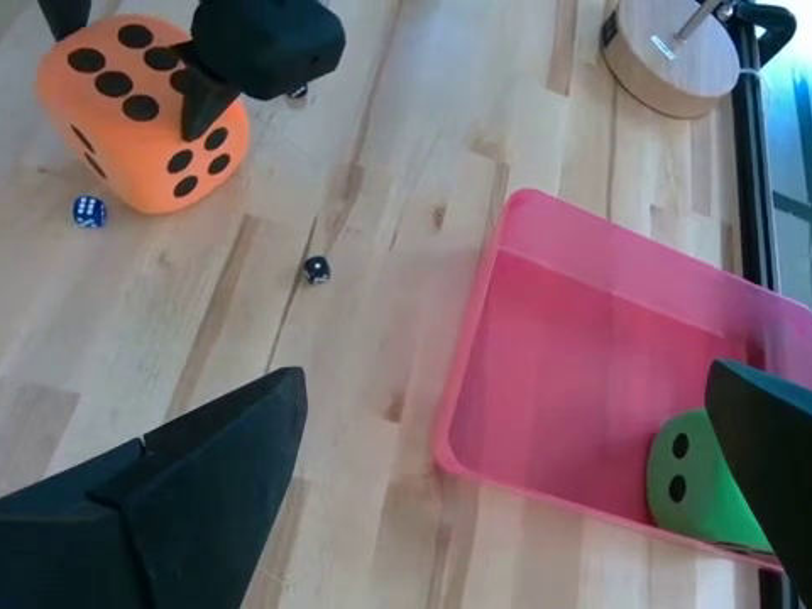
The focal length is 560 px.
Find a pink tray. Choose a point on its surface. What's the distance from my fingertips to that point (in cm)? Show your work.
Where the fingertips would meet: pixel (522, 396), depth ≈ 10.9 cm
Pink tray: pixel (603, 318), depth ≈ 42.6 cm
Ahead = object depth − fingertip depth = 42.6 − 10.9 = 31.7 cm
Right of the fingertips ≈ 9.2 cm
Down from the fingertips ≈ -0.5 cm
Straight-line distance = √(ahead² + right² + down²) = √(31.7² + 9.2² + (-0.5)²) = 33.0 cm
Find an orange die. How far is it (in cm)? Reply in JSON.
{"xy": [110, 70], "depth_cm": 28.7}
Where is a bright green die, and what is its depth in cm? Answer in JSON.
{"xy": [697, 504], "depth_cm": 32.9}
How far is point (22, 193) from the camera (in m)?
0.328
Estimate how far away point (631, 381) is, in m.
0.413
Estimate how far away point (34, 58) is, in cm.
36.0
